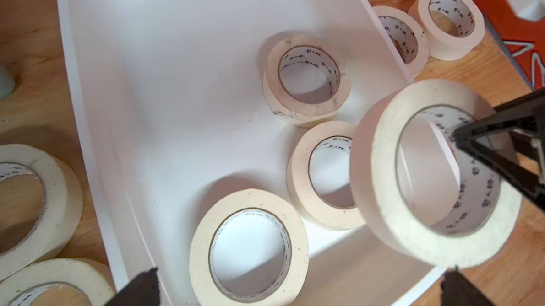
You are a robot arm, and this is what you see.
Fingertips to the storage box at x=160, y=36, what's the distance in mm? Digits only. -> 392
